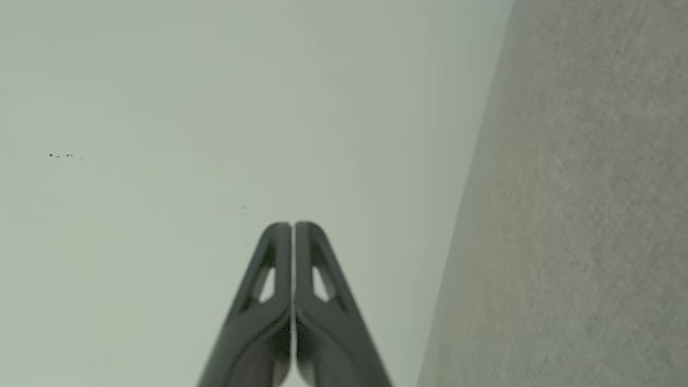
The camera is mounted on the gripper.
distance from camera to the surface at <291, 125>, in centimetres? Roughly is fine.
65 centimetres
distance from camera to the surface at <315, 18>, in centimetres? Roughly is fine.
58 centimetres
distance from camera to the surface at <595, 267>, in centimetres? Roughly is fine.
24 centimetres
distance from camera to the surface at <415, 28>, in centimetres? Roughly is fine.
60 centimetres
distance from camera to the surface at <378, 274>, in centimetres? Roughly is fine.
77 centimetres
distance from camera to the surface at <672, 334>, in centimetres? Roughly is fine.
19 centimetres
